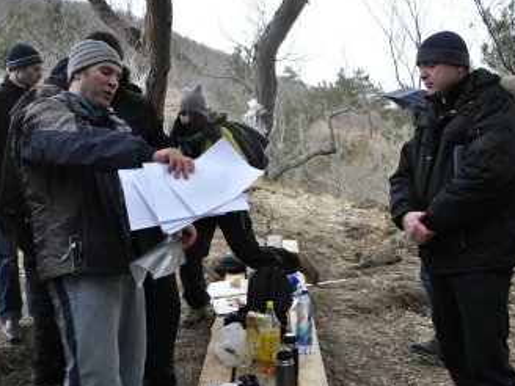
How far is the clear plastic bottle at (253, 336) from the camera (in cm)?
332.0
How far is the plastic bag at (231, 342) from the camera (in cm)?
330.9
